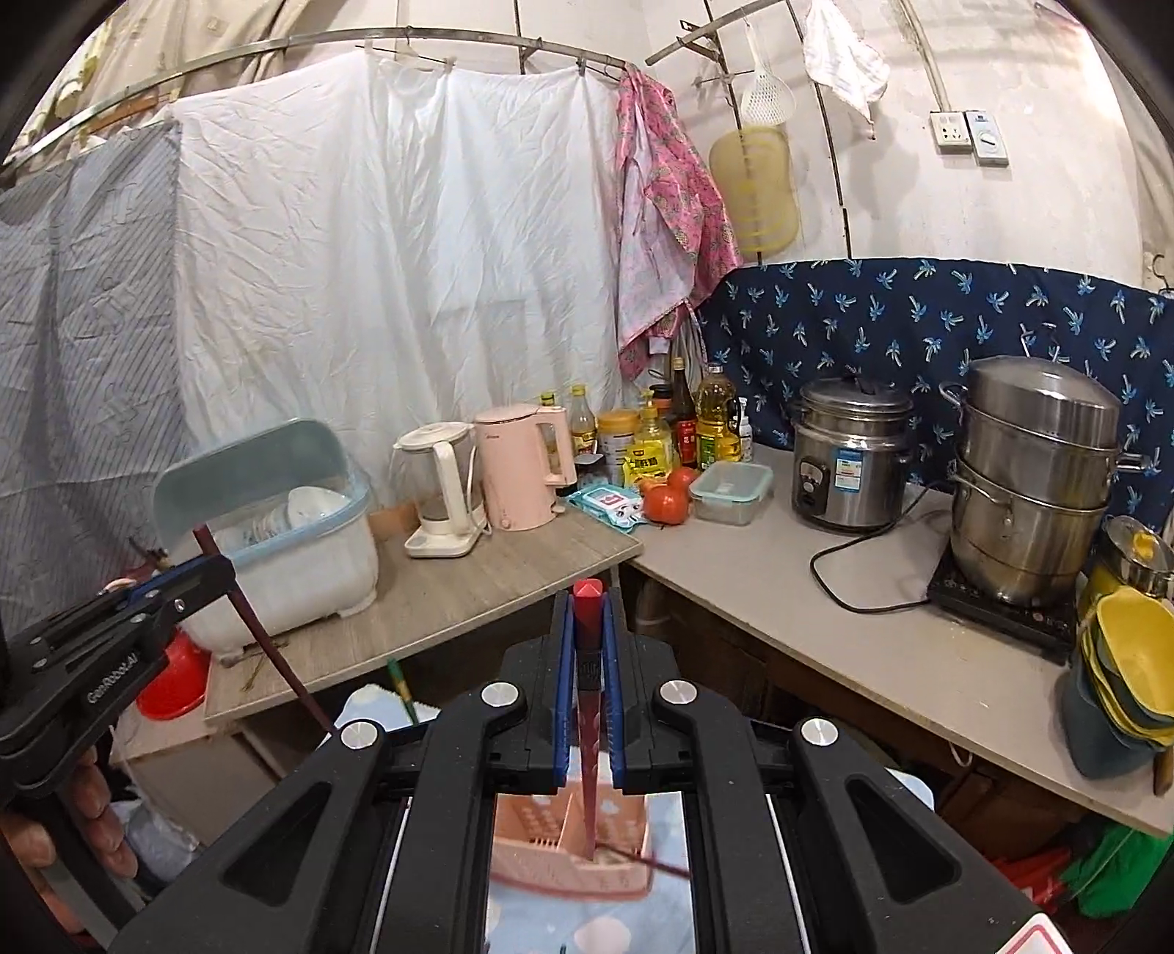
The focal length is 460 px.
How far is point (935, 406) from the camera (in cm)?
77.0
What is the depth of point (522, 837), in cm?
34.5
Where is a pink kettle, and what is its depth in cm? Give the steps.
Pixel: (519, 481)
Endpoints: (517, 405), (538, 526)
Size in pixels = √((538 - 517)² + (526 - 405)²) = 123 px
True size ≈ 24.5 cm
Depth = focal length · true size / size in pixels = 460 · 24.5 / 123 = 91.6 cm
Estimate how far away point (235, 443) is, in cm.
58.1
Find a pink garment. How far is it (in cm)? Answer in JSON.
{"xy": [679, 183], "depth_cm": 96.7}
